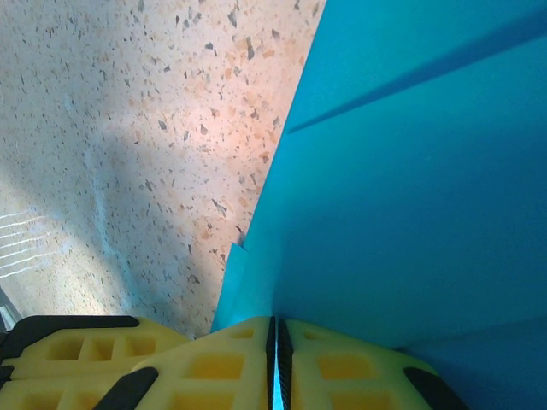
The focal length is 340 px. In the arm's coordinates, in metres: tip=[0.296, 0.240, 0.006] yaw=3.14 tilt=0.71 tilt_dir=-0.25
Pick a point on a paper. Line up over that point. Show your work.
Paper: pixel (410, 213)
Where the gripper would land: (279, 332)
Gap right in the picture ≈ 0.032 m
Gap up in the picture ≈ 0.041 m
Picture right, in the arm's axes = (cos(yaw), sin(yaw)) = (cos(3.14), sin(3.14)) = (-1.000, 0.002)
Picture up, in the arm's axes = (-sin(yaw), cos(yaw)) = (-0.002, -1.000)
Move = gap right × picture right + gap up × picture up = 0.032 × (-1.000, 0.002) + 0.041 × (-0.002, -1.000) = (-0.032, -0.041) m
Goal = tip + move = (0.296, 0.240) + (-0.032, -0.041) = (0.264, 0.199) m
Distance to move = √((-0.032)² + (-0.041)²) = 0.052 m
Lined up before moving (within 0.02 m)? 0.052 ≥ 0.02, so no
